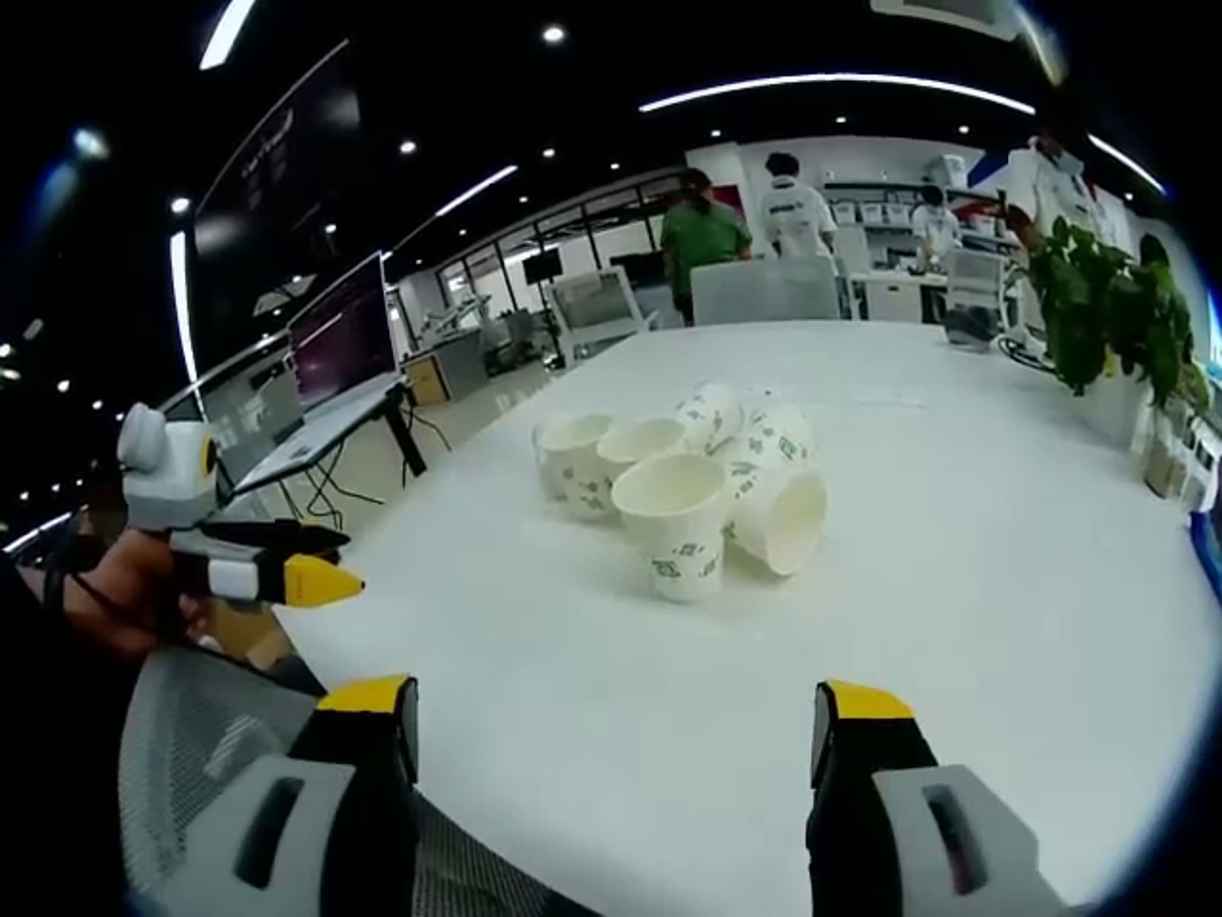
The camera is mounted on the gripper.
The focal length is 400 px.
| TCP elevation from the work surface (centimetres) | 10 |
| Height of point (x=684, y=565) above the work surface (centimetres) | 4 |
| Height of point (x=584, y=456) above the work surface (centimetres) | 7 |
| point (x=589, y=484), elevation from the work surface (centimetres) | 4 |
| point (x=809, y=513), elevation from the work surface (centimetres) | 3 |
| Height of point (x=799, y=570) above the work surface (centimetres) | 0 |
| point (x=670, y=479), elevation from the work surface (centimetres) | 7 |
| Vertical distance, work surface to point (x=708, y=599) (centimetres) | 0 |
